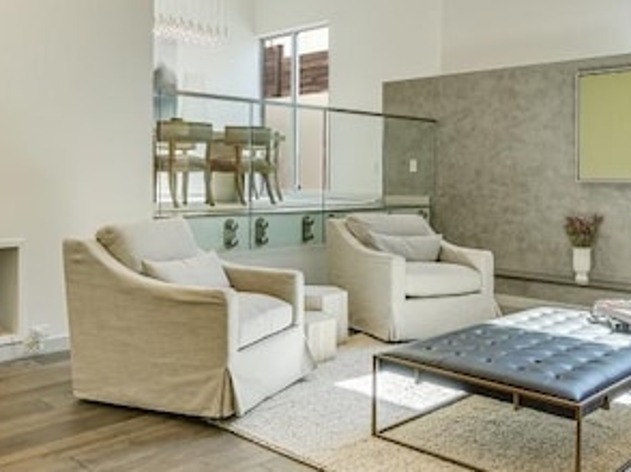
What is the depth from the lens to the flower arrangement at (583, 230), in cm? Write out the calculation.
Opposite edges: (563, 223), (603, 223)
True span parallel to the image plane ≈ 35.7 cm
Apparent span = 603 - 563 = 40 px
Focal length ≈ 650 px
Distance from the camera = focal length × true span / apparent span = 650 × 35.7 / 40 = 580.1 cm
